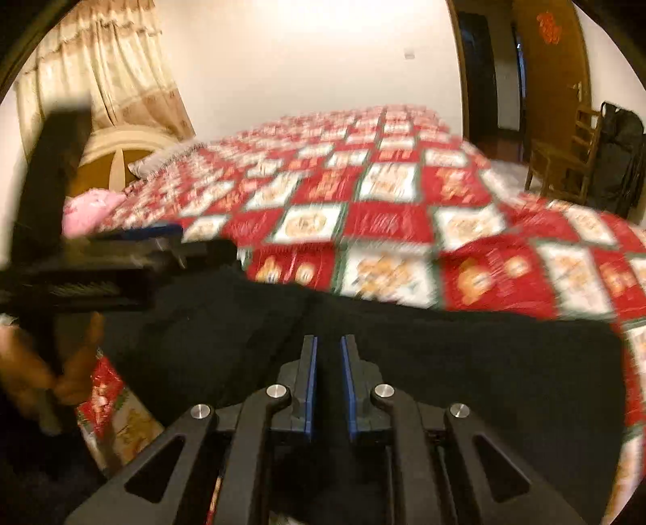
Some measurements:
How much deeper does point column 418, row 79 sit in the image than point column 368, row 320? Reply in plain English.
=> 49.2 inches more distance.
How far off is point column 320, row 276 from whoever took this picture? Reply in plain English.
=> I'd estimate 8.2 inches.
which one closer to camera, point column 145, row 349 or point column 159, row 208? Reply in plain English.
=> Point column 145, row 349, it seems.
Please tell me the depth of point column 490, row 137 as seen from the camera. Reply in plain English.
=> Depth: 86.6 inches.
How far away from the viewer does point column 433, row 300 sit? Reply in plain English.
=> I'd say 6.4 inches.
